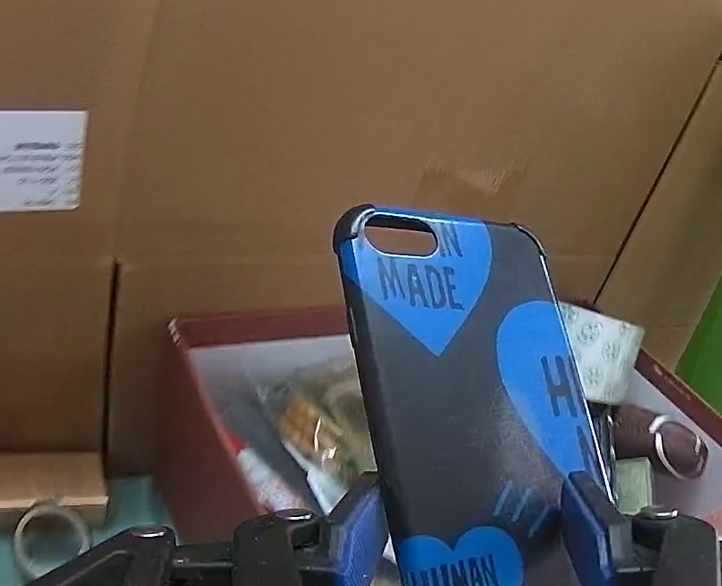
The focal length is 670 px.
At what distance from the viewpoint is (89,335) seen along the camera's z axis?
27.5 cm

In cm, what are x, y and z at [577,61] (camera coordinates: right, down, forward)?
(10.6, -11.9, 31.0)

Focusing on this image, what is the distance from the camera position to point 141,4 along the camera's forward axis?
8.11 inches

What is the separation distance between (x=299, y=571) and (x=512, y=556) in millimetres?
60

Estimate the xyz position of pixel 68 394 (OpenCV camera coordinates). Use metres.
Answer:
(-0.138, 0.045, 0.287)

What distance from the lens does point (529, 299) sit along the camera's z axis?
0.155 meters

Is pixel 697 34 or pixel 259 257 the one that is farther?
pixel 697 34

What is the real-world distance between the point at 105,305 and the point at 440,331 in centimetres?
17.9

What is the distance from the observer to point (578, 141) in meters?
0.349

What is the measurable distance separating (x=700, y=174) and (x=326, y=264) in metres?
0.281

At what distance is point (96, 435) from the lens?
1.010ft

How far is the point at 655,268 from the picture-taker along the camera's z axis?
0.460 m

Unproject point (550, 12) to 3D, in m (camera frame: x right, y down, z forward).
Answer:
(0.084, -0.134, 0.284)

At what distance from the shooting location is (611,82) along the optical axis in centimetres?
33.2

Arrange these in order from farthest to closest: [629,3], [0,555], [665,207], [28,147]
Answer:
[665,207], [629,3], [0,555], [28,147]

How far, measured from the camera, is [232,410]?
0.933 ft

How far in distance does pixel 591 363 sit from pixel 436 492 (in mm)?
223

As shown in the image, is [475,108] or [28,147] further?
[475,108]

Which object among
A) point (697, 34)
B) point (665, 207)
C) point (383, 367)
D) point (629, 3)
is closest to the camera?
point (383, 367)

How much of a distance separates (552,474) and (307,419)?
166 millimetres

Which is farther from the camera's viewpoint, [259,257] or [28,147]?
[259,257]

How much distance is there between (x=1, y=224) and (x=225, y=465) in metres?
0.125

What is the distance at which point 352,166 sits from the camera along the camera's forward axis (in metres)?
0.291
